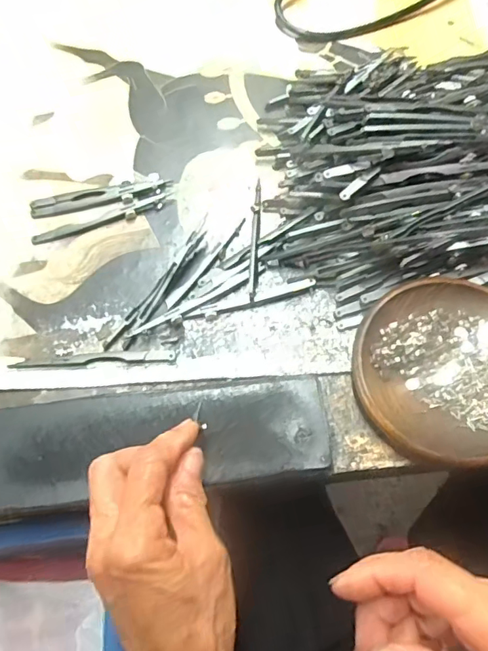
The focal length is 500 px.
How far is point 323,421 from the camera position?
0.964 feet

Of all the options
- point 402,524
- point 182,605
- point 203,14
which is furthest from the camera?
point 402,524

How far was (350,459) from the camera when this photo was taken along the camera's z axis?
295 millimetres

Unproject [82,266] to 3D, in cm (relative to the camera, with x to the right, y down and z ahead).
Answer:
(-11.5, -4.2, 35.7)

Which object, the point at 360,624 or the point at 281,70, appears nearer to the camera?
the point at 360,624

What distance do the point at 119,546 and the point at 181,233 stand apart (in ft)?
0.74

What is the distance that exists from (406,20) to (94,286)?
1.189ft

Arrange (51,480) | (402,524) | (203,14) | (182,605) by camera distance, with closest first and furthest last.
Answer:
(182,605)
(51,480)
(203,14)
(402,524)

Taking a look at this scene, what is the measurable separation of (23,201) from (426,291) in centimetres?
30.1

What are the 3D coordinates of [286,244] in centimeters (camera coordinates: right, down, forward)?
(3.0, -5.8, 35.5)

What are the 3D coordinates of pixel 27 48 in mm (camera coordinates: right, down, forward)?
(-196, -252, 453)

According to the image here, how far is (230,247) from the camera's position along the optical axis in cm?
36.4

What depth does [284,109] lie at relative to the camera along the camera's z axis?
408 mm

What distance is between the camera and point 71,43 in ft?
1.50

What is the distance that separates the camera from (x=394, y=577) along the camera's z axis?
20.6 cm

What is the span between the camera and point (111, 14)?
47.1cm

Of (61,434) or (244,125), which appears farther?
(244,125)

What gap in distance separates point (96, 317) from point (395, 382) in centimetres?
20.1

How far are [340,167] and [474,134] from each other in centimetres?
8.7

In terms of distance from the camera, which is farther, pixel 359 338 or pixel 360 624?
pixel 359 338

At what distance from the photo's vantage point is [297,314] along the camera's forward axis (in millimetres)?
337

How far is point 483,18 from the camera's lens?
0.45 metres

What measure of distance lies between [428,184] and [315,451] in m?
0.19
